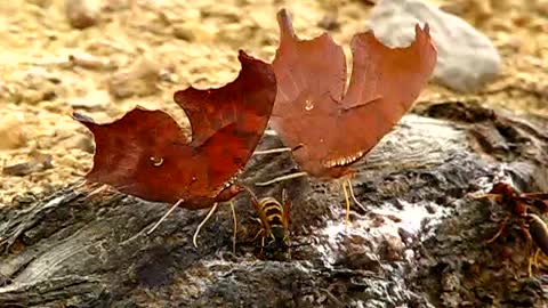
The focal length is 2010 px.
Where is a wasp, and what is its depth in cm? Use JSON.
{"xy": [274, 224], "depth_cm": 36.2}
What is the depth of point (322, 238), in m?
0.365
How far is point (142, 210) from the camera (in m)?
0.367
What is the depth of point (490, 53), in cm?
49.7
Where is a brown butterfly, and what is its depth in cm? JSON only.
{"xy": [339, 112], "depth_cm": 36.4}
